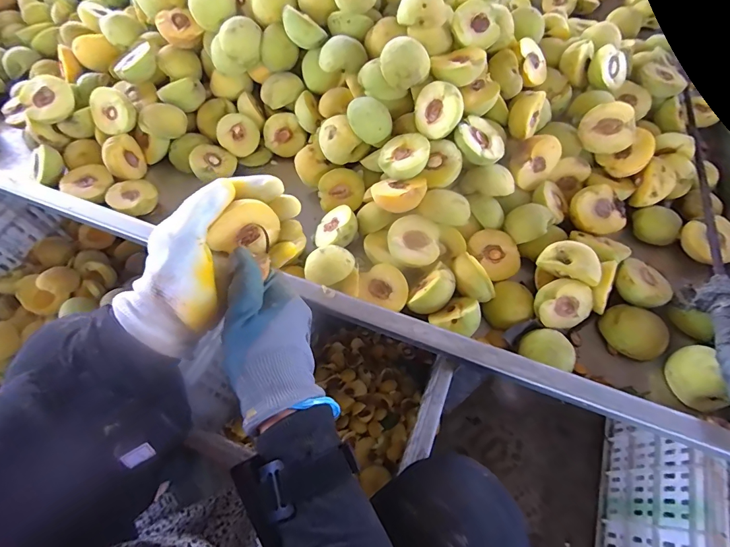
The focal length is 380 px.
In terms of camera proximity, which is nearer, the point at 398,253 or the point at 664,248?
the point at 398,253

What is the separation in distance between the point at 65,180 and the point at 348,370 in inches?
20.53

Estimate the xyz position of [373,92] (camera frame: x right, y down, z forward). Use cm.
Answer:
(1.1, -21.6, 45.7)

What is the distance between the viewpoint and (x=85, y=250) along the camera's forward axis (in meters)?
0.719

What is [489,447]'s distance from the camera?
0.737 meters

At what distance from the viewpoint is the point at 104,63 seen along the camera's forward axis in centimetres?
57.6

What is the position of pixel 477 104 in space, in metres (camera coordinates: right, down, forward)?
(0.129, -0.194, 0.440)

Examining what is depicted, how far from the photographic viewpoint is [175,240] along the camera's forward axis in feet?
0.923

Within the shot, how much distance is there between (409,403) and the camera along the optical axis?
2.332 feet

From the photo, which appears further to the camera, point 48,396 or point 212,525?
point 212,525

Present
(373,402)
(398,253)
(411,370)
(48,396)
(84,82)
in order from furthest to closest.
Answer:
(411,370) → (373,402) → (84,82) → (398,253) → (48,396)

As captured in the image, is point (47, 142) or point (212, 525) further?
point (47, 142)

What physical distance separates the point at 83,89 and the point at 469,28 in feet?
1.748

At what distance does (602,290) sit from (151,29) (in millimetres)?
721

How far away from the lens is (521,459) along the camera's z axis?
735mm

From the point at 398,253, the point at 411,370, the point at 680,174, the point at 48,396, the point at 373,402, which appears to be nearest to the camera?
the point at 48,396

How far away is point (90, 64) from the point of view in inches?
22.69

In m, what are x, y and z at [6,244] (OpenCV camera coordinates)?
(-0.665, -0.055, 0.713)

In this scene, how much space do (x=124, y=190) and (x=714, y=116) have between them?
2.729 ft

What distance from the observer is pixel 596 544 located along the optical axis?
67.2 centimetres

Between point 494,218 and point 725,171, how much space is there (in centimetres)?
34.9

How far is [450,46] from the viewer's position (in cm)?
47.1

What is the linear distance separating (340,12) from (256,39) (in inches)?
4.45
